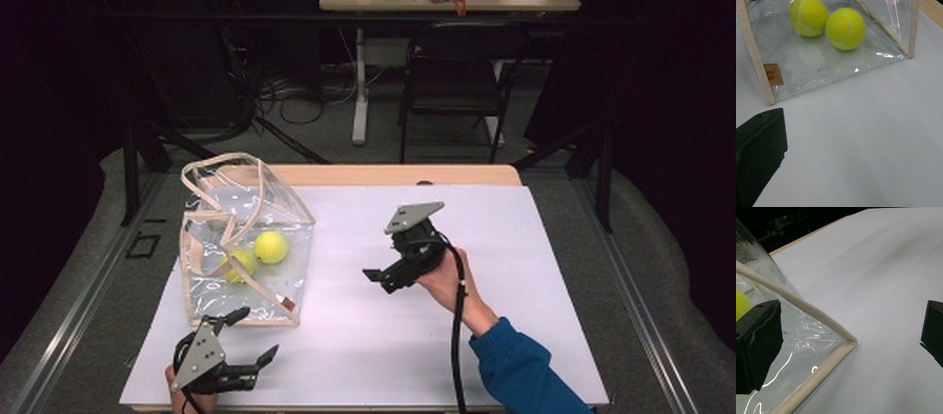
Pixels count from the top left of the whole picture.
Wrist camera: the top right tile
Please tell me how long the small brown label at (773, 74) is. Round it. Answer: 3 cm
Give me the range from the camera to the small brown label at (773, 74). Round it. Answer: 24 cm
how wide the small brown label at (773, 74) is? Round it. Answer: 2 cm
